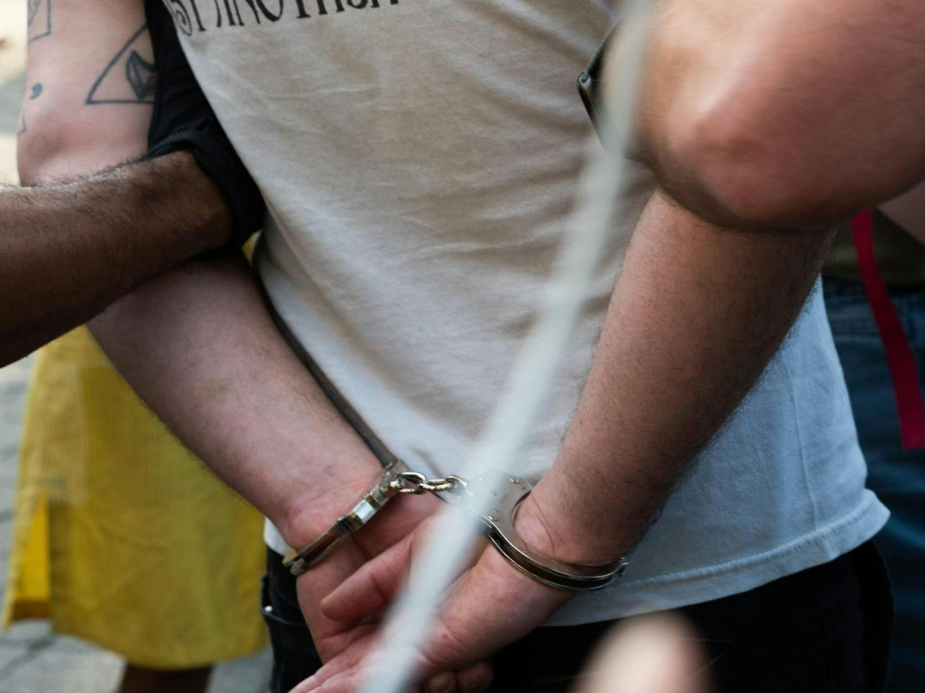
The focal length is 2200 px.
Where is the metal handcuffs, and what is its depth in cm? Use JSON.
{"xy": [487, 519], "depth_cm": 119.1}
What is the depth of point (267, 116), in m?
1.30
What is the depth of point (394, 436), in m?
1.29
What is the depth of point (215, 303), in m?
1.35
